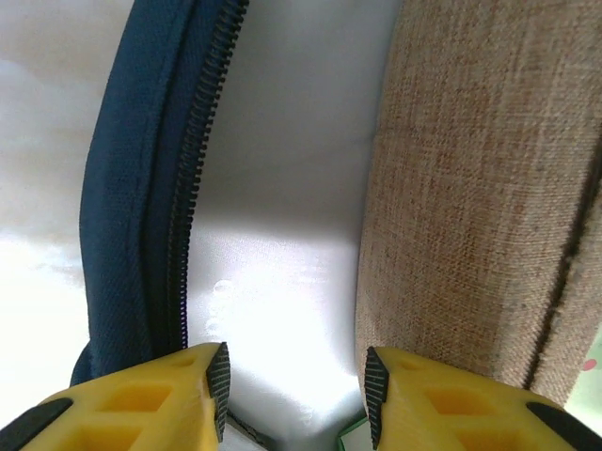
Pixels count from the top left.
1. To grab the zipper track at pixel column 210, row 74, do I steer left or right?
Left.
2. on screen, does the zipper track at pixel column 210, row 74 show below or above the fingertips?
Above.
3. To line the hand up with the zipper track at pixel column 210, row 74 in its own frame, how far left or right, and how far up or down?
Left 2.0cm, then up 6.7cm.
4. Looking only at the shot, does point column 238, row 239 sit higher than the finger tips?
Yes.
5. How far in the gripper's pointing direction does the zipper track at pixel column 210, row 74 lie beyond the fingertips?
2.0cm.
